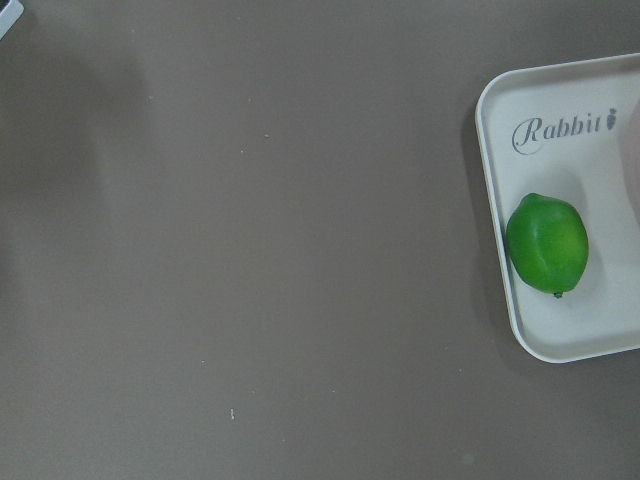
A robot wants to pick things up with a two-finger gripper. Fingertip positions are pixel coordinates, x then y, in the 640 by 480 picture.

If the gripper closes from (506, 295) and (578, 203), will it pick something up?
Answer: Yes

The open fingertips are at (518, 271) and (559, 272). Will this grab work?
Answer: No

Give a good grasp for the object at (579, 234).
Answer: [[481, 246], [592, 242]]

